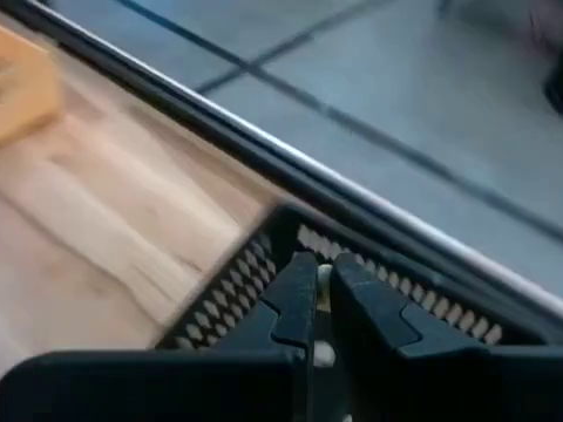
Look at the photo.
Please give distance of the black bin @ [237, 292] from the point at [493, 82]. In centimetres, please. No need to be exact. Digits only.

227

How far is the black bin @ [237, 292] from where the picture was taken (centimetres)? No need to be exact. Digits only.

20

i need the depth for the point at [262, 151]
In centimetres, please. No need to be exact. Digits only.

29

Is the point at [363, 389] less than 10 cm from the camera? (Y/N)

Y

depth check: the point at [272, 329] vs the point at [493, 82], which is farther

point at [493, 82]

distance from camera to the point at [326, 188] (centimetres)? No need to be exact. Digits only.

27

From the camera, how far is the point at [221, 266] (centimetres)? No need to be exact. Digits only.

19

